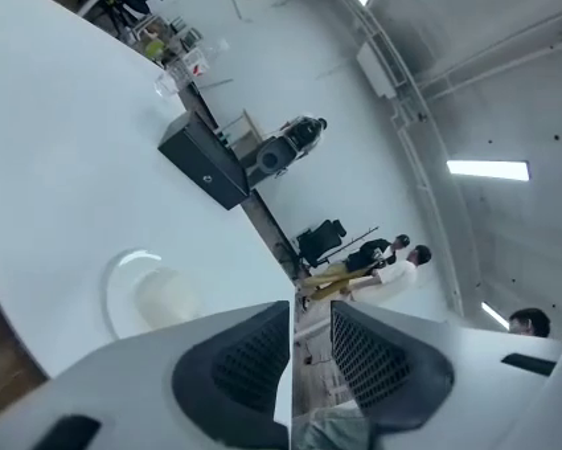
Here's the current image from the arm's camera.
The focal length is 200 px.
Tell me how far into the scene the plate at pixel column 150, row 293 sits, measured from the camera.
About 20.7 cm.
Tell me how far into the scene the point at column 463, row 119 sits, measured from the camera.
About 177.1 cm.
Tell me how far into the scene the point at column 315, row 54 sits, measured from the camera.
About 246.8 cm.
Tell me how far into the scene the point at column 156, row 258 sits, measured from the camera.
About 24.2 cm.
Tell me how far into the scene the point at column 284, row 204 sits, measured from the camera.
About 323.9 cm.
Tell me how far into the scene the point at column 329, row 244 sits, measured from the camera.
About 309.4 cm.
